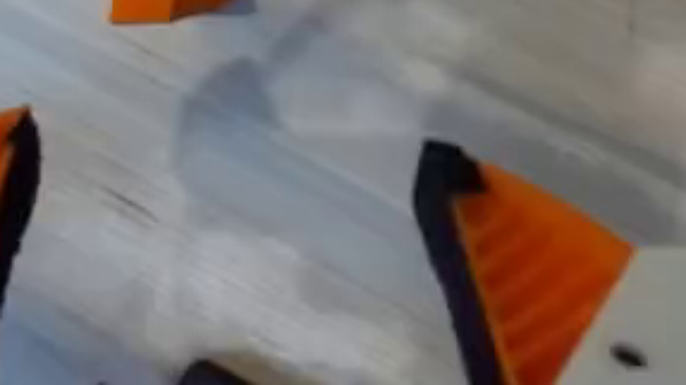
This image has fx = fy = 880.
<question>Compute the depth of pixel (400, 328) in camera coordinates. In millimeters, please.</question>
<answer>About 364 mm.</answer>
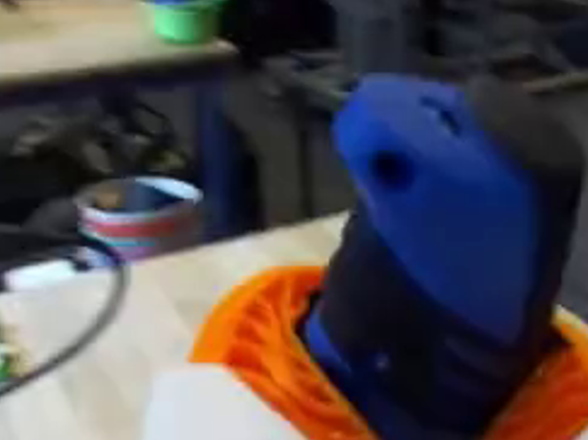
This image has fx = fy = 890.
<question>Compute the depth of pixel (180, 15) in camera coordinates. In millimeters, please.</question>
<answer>About 2512 mm.</answer>
